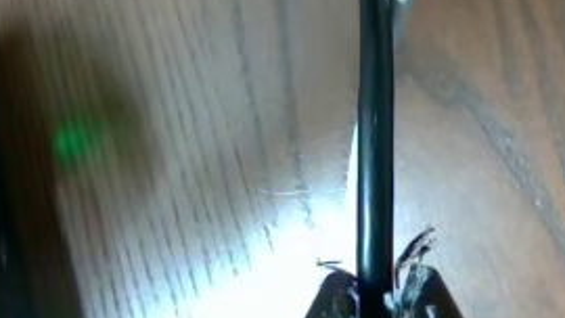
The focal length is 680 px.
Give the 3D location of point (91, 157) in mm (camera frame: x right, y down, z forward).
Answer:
(-75, -1, 286)

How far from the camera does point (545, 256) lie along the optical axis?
0.210 metres

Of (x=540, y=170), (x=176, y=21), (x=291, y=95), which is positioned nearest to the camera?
(x=540, y=170)

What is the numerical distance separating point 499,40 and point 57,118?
0.597 feet

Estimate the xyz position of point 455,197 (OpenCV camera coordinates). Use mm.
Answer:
(58, 13, 222)

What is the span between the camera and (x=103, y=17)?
0.284 m

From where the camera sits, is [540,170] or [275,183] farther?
[275,183]

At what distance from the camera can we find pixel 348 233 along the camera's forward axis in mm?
239

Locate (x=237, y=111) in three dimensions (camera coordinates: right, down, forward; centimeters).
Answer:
(-1.6, -1.8, 25.7)

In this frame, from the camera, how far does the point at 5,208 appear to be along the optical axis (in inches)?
11.80

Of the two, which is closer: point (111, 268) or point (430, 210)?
point (430, 210)

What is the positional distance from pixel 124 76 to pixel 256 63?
59mm

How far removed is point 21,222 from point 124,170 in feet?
0.180

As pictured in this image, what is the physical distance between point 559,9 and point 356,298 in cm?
16.0

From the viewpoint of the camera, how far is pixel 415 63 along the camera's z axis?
8.95 inches

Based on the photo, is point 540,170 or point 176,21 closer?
point 540,170

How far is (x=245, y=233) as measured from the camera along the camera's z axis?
25.6 cm

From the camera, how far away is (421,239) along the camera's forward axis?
22.7cm

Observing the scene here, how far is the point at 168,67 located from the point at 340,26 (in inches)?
2.85

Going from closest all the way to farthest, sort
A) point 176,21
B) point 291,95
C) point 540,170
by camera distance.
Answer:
point 540,170 < point 291,95 < point 176,21

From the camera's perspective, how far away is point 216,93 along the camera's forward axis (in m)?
0.261

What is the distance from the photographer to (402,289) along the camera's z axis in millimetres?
85

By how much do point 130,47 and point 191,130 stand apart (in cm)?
4.4
